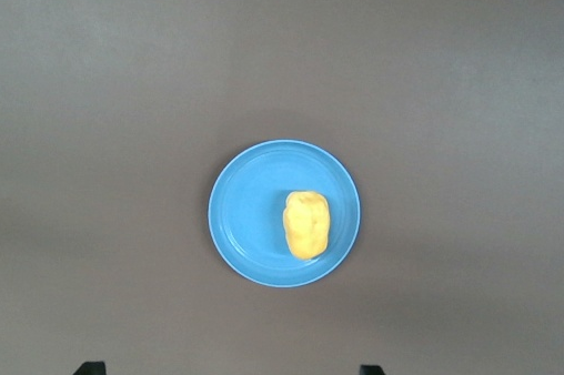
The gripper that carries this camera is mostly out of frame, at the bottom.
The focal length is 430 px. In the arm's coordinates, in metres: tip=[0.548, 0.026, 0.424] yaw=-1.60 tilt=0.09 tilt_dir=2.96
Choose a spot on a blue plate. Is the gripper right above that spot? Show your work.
Blue plate: at (253, 188)
Spot straight below the gripper: (257, 198)
Error right in the image ≈ -0.005 m
Error up in the image ≈ 0.014 m
Image right, in the arm's axes = (cos(yaw), sin(yaw)) = (cos(-1.60), sin(-1.60)) = (-0.029, -1.000)
Image up, in the arm's axes = (-sin(yaw), cos(yaw)) = (1.000, -0.029)
Move = error right · image right + error up · image up = -0.005 · (-0.029, -1.000) + 0.014 · (1.000, -0.029) = (0.014, 0.005) m
New position = tip + move = (0.548, 0.026) + (0.014, 0.005) = (0.562, 0.031) m
Distance to move = √(0.014² + 0.005²) = 0.015 m
Lined up (within 0.02 m)? 0.015 < 0.02, so yes
